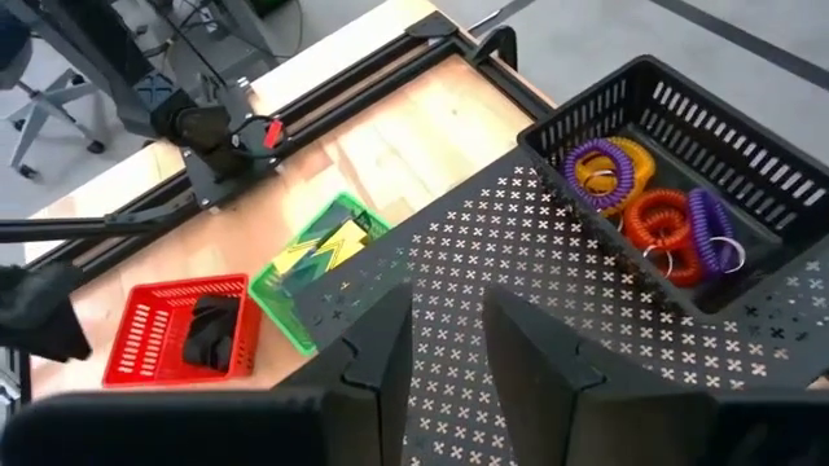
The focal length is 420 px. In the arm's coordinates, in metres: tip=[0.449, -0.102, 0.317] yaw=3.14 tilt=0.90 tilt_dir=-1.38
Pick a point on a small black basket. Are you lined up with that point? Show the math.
Small black basket: pixel (718, 153)
Where the gripper would land, going straight down: (498, 398)
Offset right in the image: about 0.157 m
Offset up in the image: about 0.139 m
Image right, in the arm's axes = (cos(yaw), sin(yaw)) = (cos(3.14), sin(3.14)) = (-1.000, 0.002)
Image up, in the arm's axes = (-sin(yaw), cos(yaw)) = (-0.002, -1.000)
Move = offset right * image right + offset up * image up = 0.157 * (-1.000, 0.002) + 0.139 * (-0.002, -1.000) = (-0.157, -0.139) m
Target = tip + move = (0.449, -0.102) + (-0.157, -0.139) = (0.292, -0.241) m
Distance to move = sqrt((-0.157)^2 + (-0.139)^2) = 0.210 m
Lined up (within 0.02 m)? 0.210 >= 0.02, so no
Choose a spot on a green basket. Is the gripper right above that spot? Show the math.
Green basket: pixel (266, 291)
Where the gripper would land, going straight down: (498, 398)
Offset right in the image: about -0.238 m
Offset up in the image: about 0.127 m
Image right, in the arm's axes = (cos(yaw), sin(yaw)) = (cos(3.14), sin(3.14)) = (-1.000, 0.002)
Image up, in the arm's axes = (-sin(yaw), cos(yaw)) = (-0.002, -1.000)
Move = offset right * image right + offset up * image up = -0.238 * (-1.000, 0.002) + 0.127 * (-0.002, -1.000) = (0.238, -0.127) m
Target = tip + move = (0.449, -0.102) + (0.238, -0.127) = (0.687, -0.229) m
Distance to move = sqrt(0.238^2 + (-0.127)^2) = 0.270 m
Lined up (within 0.02 m)? 0.270 >= 0.02, so no
